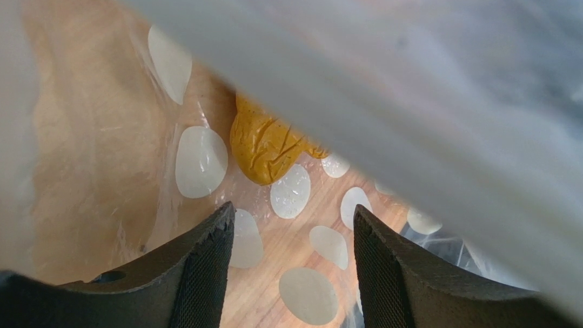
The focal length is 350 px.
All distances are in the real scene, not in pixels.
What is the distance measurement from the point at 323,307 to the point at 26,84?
19.2cm

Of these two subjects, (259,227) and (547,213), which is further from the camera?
(547,213)

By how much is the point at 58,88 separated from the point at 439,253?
31.1 centimetres

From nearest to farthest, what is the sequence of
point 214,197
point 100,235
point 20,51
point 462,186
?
point 20,51 → point 100,235 → point 214,197 → point 462,186

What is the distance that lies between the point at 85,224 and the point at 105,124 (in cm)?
3.6

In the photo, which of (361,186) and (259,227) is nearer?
(259,227)

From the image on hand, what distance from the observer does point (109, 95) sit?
123mm

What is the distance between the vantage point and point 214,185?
15.6 cm

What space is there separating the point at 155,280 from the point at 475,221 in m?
0.257

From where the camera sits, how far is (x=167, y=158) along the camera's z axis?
0.459ft

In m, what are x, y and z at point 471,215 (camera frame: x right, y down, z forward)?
(0.137, 0.040, 0.264)

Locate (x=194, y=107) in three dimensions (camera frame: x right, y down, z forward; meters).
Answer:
(-0.040, -0.023, 0.145)

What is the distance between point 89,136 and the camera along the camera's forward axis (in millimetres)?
120

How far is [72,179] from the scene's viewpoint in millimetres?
118

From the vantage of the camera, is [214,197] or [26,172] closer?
[26,172]

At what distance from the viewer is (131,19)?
125mm

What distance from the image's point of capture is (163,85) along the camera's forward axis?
13.6 centimetres

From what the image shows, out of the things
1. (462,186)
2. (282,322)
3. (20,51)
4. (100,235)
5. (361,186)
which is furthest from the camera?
(462,186)

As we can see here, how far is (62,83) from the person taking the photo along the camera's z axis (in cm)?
11.3

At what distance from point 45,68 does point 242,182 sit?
87 millimetres

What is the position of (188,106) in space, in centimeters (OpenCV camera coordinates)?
(-4.2, -2.4, 14.4)

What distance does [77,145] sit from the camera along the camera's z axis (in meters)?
0.118

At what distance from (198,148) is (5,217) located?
0.222 ft
